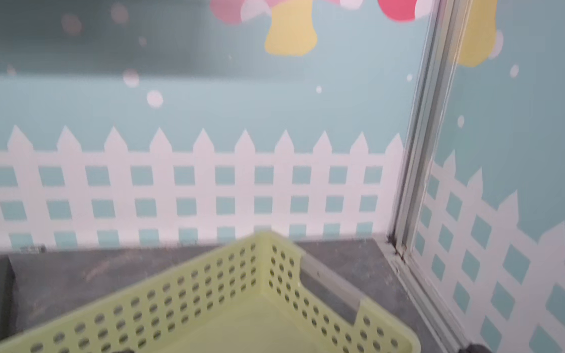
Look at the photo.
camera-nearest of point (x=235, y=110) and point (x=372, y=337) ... point (x=372, y=337)
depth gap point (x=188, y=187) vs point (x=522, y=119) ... 7 inches
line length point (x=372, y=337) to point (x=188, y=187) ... 14 inches
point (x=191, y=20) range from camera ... 18 inches
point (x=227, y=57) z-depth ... 19 inches
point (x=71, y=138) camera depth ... 19 inches
